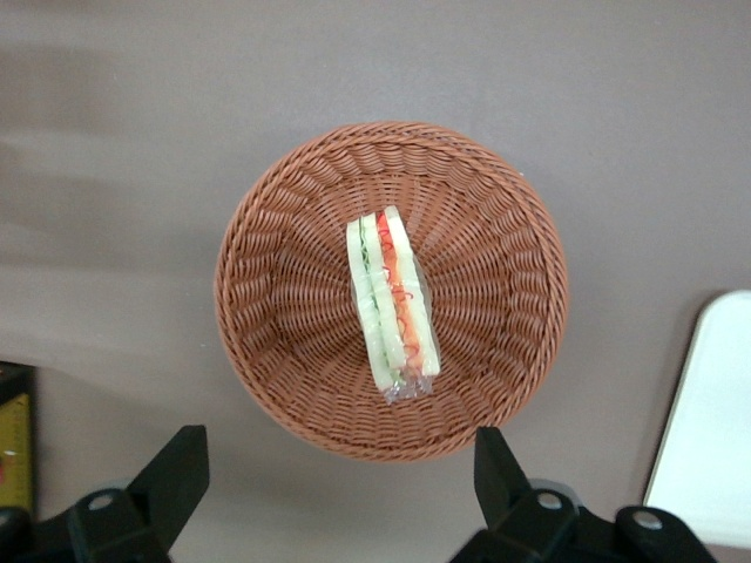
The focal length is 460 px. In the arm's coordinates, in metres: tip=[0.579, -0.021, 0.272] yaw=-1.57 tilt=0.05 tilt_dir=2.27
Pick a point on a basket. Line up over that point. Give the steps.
Basket: at (259, 294)
Spot straight below the gripper: (370, 310)
Offset right in the image ~ -0.105 m
Offset up in the image ~ -0.004 m
Image right, in the arm's axes = (cos(yaw), sin(yaw)) = (cos(-1.57), sin(-1.57)) = (0.001, -1.000)
Image up, in the arm's axes = (-sin(yaw), cos(yaw)) = (1.000, 0.001)
Move = offset right * image right + offset up * image up = -0.105 * (0.001, -1.000) + (-0.004) * (1.000, 0.001) = (-0.004, 0.105) m
Goal = tip + move = (0.579, -0.021) + (-0.004, 0.105) = (0.575, 0.084) m
Length of the move = sqrt((-0.004)**2 + 0.105**2) = 0.105 m
Lined up to begin with (within 0.02 m)? 0.105 >= 0.02, so no
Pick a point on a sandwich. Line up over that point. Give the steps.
Sandwich: at (394, 304)
Spot straight below the gripper: (370, 310)
Offset right in the image ~ 0.018 m
Offset up in the image ~ 0.004 m
Image right, in the arm's axes = (cos(yaw), sin(yaw)) = (cos(-1.57), sin(-1.57)) = (0.001, -1.000)
Image up, in the arm's axes = (-sin(yaw), cos(yaw)) = (1.000, 0.001)
Move = offset right * image right + offset up * image up = 0.018 * (0.001, -1.000) + 0.004 * (1.000, 0.001) = (0.004, -0.018) m
Goal = tip + move = (0.579, -0.021) + (0.004, -0.018) = (0.583, -0.039) m
Length of the move = sqrt(0.004**2 + (-0.018)**2) = 0.018 m
Lined up to begin with (within 0.02 m)? 0.018 < 0.02, so yes
